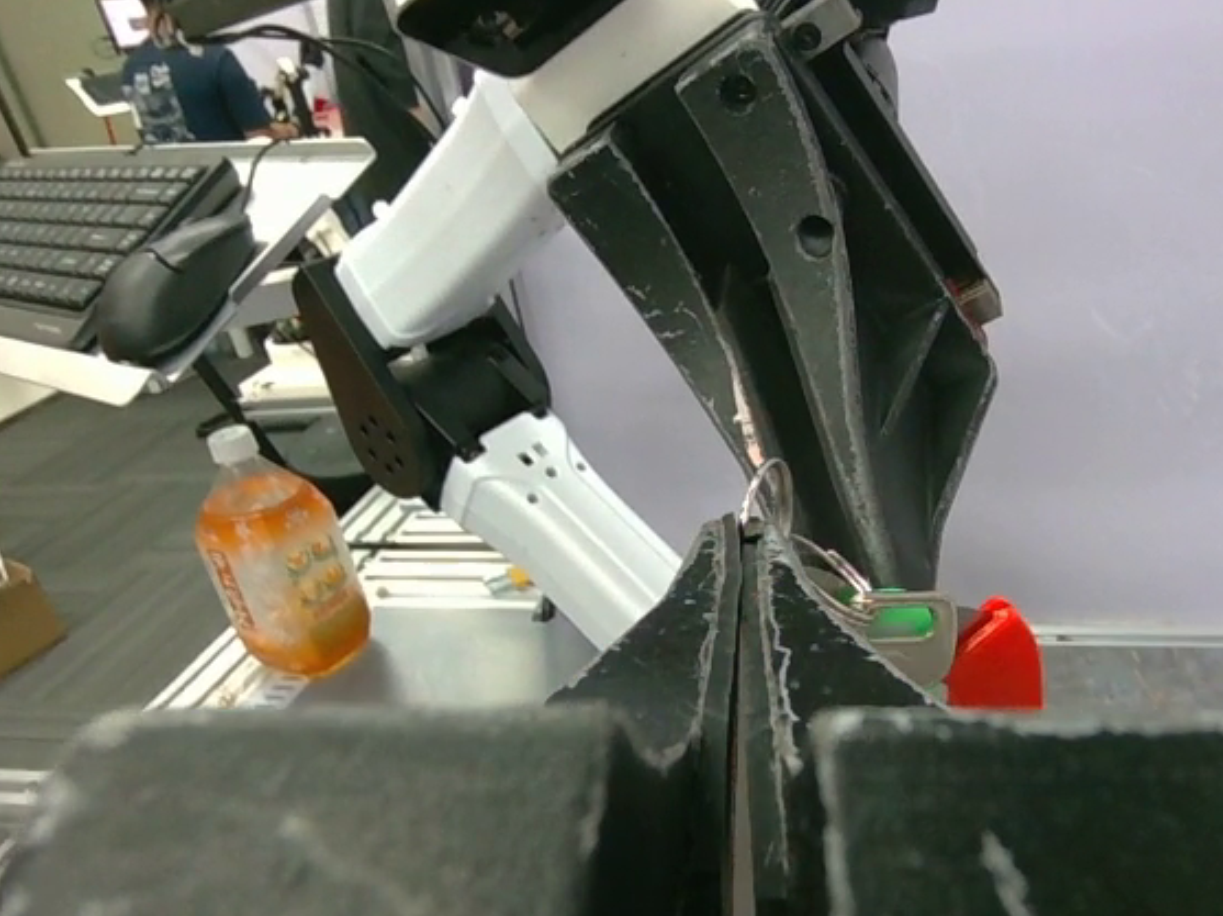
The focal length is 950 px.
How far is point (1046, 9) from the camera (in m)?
0.574
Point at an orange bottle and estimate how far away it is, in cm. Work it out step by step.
Pixel: (268, 537)
Endpoints: (223, 429), (327, 673)
Size in pixels = sqrt((327 - 223)**2 + (673 - 429)**2) = 265 px
True size ~ 20.5 cm
Depth = focal length * true size / size in pixels = 950 * 20.5 / 265 = 73.5 cm
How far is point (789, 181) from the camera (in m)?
0.190
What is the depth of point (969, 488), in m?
0.729
